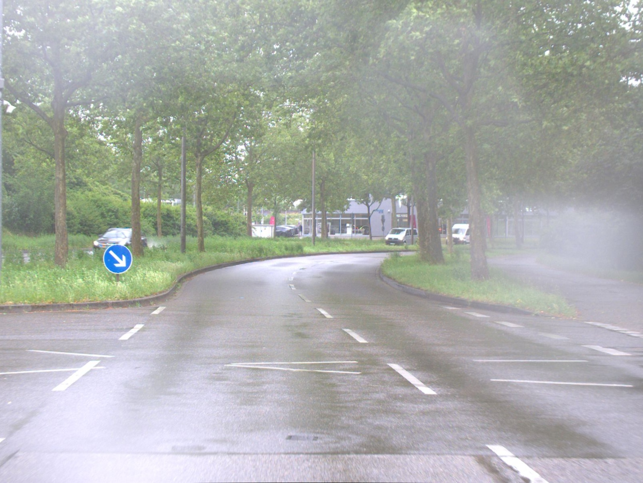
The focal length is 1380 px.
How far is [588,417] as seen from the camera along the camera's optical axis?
37.5 ft

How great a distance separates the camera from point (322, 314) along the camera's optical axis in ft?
79.6

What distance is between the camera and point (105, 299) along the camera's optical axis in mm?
25862

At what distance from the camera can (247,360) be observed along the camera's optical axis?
15755 mm

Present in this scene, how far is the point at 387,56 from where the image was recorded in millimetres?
37181

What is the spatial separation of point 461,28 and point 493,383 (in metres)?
19.7

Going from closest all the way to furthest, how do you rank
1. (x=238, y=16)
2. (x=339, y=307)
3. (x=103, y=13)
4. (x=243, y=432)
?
(x=243, y=432)
(x=339, y=307)
(x=103, y=13)
(x=238, y=16)

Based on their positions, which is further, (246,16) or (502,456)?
(246,16)

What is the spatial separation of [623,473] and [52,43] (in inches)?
1280

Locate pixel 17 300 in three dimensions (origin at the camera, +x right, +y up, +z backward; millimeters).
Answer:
(-5567, -1063, -25159)

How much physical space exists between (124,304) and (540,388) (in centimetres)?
1382

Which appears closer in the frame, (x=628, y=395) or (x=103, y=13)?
(x=628, y=395)

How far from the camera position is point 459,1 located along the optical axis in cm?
3287

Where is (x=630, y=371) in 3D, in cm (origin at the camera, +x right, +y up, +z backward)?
(339, -141, -1513)

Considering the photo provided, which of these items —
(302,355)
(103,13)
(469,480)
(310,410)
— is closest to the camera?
(469,480)

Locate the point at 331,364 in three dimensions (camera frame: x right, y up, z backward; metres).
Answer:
(0.11, -1.37, -15.50)

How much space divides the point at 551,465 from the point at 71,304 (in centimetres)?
1720

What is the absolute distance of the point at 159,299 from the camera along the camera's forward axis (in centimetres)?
2745

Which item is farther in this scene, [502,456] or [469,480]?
[502,456]

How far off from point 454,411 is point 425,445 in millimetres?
2023

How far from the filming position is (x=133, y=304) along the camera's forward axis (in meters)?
26.1

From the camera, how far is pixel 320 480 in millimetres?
8431

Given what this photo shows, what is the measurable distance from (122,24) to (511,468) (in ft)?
95.6
